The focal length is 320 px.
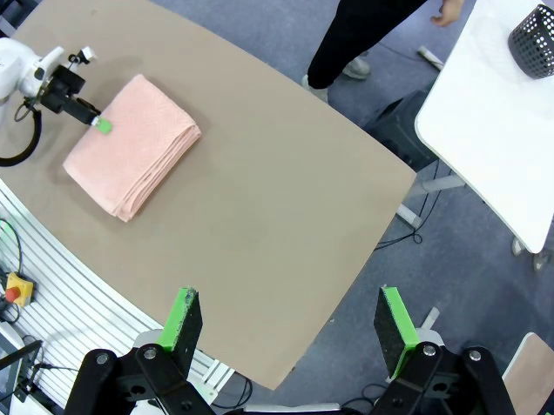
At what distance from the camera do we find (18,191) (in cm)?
59.4

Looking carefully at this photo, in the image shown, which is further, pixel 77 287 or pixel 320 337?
pixel 320 337

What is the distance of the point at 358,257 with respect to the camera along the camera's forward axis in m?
0.665

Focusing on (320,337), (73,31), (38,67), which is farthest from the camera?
(320,337)

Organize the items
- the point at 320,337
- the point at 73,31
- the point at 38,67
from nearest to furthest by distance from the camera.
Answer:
the point at 38,67
the point at 73,31
the point at 320,337

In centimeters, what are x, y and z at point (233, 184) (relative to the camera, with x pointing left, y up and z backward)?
(8.9, 4.9, -64.9)

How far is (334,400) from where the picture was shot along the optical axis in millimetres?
1533

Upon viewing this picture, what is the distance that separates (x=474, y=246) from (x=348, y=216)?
4.772ft

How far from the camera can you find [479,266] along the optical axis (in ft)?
5.418

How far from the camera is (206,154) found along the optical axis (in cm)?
64.7

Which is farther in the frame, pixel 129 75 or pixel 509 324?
pixel 509 324

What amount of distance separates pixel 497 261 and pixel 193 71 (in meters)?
2.005

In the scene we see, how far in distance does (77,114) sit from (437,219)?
174.6 centimetres

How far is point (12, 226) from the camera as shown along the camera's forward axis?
715 mm

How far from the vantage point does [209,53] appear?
0.663m

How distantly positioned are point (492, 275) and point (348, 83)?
4.882ft

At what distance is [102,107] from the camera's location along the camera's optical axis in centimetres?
62.9

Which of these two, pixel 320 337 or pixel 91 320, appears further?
pixel 320 337

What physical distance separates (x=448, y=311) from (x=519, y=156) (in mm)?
1198

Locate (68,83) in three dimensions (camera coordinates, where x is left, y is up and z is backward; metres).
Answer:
(0.405, 0.243, -0.488)

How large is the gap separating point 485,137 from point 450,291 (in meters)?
1.216

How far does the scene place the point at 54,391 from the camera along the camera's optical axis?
68.5 cm

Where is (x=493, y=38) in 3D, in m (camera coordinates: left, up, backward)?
(-0.724, 0.571, -0.771)
